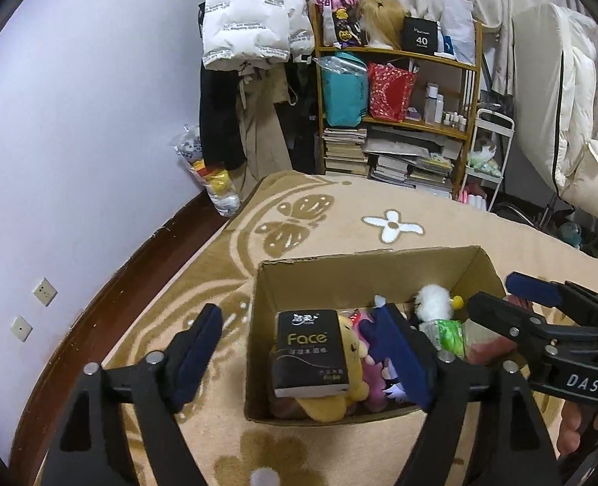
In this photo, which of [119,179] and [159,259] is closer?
[119,179]

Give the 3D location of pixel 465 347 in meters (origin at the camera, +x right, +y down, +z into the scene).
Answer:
(0.166, 0.104, 0.186)

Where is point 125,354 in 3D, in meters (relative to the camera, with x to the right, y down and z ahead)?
(-0.263, 0.169, 0.272)

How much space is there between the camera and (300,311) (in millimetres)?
178

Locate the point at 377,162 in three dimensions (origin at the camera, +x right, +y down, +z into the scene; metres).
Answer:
(0.376, -0.382, 1.085)

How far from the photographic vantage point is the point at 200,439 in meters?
0.191

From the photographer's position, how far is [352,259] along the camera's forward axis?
0.225 m

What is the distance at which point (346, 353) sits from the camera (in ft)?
0.565

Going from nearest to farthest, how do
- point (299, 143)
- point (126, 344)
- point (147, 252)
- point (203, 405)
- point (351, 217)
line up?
1. point (203, 405)
2. point (126, 344)
3. point (351, 217)
4. point (147, 252)
5. point (299, 143)

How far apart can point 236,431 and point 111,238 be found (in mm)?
979

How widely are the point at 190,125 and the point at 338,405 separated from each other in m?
1.233

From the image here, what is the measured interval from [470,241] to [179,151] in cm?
107.9

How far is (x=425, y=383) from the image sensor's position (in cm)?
6.2

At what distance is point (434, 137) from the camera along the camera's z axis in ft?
3.022

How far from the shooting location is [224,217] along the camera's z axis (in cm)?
129.3

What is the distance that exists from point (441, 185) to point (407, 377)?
3.944 ft

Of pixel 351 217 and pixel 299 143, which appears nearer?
pixel 351 217

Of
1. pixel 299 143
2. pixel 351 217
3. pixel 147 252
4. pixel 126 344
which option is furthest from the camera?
pixel 299 143

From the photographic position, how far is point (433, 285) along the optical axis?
0.840 ft

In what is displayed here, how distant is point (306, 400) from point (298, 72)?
4.077ft

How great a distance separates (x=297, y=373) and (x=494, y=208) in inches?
54.80

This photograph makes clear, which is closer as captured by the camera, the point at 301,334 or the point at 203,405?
the point at 301,334

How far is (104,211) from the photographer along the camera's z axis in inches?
29.66
